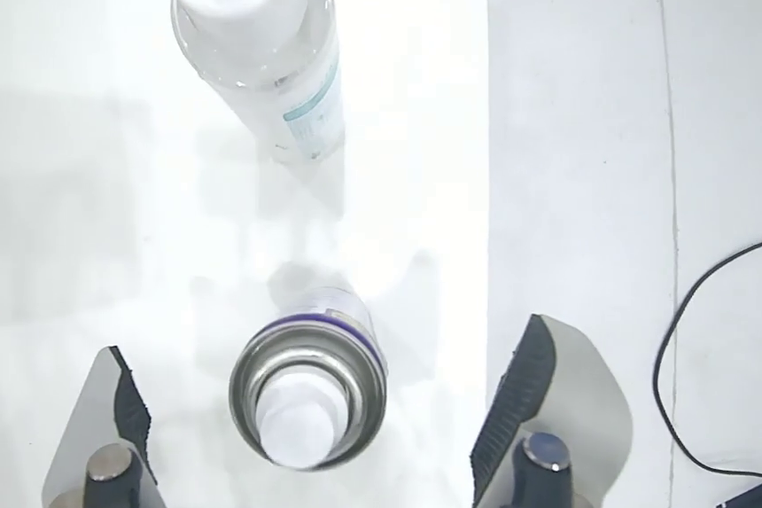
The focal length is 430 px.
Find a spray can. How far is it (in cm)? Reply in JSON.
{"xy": [309, 379], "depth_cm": 10.5}
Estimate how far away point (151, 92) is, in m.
0.185
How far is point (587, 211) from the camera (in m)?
0.709
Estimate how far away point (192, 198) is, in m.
0.194
